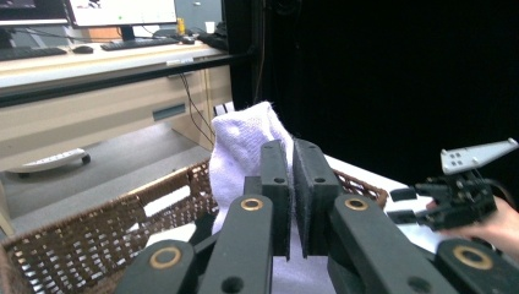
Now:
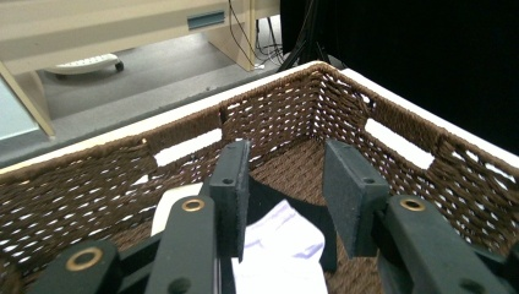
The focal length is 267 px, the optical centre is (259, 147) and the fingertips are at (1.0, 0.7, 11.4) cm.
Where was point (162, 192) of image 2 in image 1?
[148, 237]
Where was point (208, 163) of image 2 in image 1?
[182, 212]
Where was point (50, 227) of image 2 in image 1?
[68, 268]
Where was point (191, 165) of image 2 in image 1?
[169, 215]
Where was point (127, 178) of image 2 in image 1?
[124, 225]
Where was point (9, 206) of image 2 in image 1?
[45, 249]
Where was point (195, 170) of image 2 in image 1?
[172, 219]
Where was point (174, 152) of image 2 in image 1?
[157, 205]
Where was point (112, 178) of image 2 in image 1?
[114, 226]
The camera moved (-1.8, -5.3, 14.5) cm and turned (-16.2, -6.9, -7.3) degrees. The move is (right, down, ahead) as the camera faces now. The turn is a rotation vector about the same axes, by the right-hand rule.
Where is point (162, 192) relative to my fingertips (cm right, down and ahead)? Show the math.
Same point in image 1: (148, 237)
Lens distortion: small
With the camera's turn undone = (148, 237) rotated by (16.2, 6.9, 7.3) degrees = (183, 145)
Parallax in y = 145 - 192 = -47 px
Pixels from centre = 145 - 147 = -2 px
Depth = (focal length * move down - pixels from centre * move ahead) / parallax = (267 * (-5.3) - (-2) * 14.5) / (-47) = (-1415.1 - (-29)) / (-47) = -1386.1 / (-47) = 29.5 cm
Right of the camera ≈ -10.9 cm
Down from the camera ≈ 5.1 cm
From the fingertips = (right, down, depth) - fingertips = (-10.9, 5.1, 29.5) - (1.0, 0.7, 11.4) = (-11.9, 4.4, 18.1) cm
Between the fingers? no
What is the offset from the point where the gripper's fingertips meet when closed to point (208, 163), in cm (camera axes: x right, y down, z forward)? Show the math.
Same point in image 1: (182, 212)
Lens distortion: small
With the camera's turn undone = (182, 212) rotated by (16.2, 6.9, 7.3) degrees = (215, 127)
Parallax in y = 127 - 163 = -36 px
Pixels from centre = 127 - 147 = -20 px
Depth = (focal length * move down - pixels from centre * move ahead) / parallax = (267 * (-5.3) - (-20) * 14.5) / (-36) = (-1415.1 - (-290)) / (-36) = -1125.1 / (-36) = 31.3 cm
Right of the camera = (x - centre x) * depth / focal length = (208 - 259) * 31.3 / 267 = -6.0 cm
Down from the camera = (y - centre y) * depth / focal length = (163 - 147) * 31.3 / 267 = 1.9 cm
From the fingertips = (right, down, depth) - fingertips = (-6.0, 1.9, 31.3) - (1.0, 0.7, 11.4) = (-7.0, 1.2, 19.9) cm
Between the fingers? no
